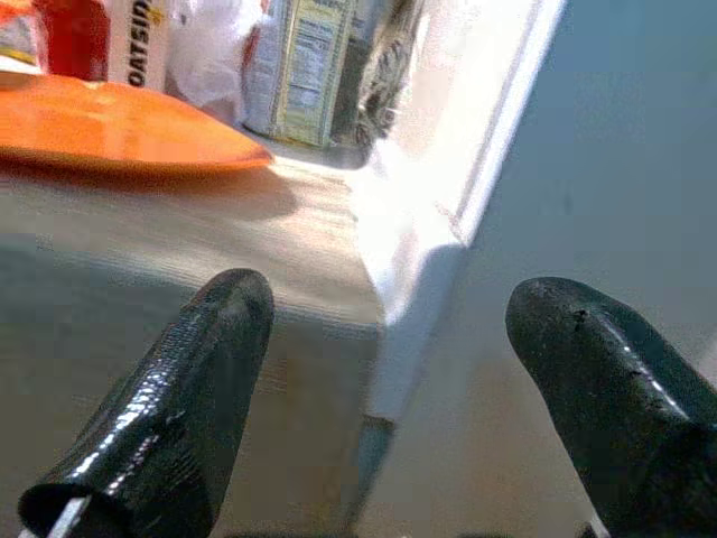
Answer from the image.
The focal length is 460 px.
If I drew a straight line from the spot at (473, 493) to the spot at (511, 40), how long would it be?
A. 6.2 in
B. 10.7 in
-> A
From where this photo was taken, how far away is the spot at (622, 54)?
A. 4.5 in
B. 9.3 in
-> A
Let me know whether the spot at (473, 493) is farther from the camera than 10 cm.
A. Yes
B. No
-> A
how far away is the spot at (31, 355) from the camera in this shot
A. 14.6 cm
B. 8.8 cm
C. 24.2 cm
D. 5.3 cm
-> A
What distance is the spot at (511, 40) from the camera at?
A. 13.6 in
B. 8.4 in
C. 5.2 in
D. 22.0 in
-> C
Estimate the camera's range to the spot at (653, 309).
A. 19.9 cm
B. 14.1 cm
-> B
